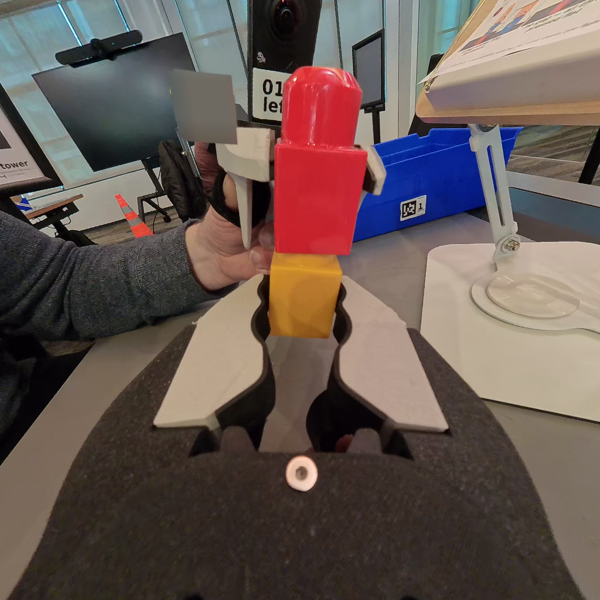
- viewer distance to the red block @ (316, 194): 9.1 cm
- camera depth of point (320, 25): 373.6 cm
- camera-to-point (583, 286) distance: 22.5 cm
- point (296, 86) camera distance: 8.0 cm
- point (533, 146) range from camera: 303.9 cm
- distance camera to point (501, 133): 36.8 cm
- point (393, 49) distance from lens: 390.0 cm
